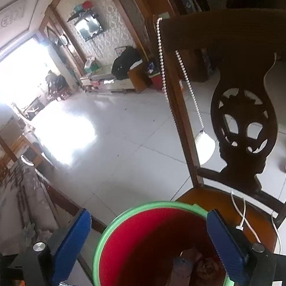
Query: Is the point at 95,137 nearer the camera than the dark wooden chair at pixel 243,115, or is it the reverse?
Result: dark wooden chair at pixel 243,115
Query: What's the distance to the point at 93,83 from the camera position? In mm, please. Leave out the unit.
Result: 3257
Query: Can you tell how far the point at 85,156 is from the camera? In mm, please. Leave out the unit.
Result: 1909
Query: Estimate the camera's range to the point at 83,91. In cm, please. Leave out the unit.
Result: 411.3
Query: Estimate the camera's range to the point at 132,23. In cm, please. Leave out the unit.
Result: 197.7
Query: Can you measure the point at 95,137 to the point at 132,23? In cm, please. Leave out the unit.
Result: 158.5
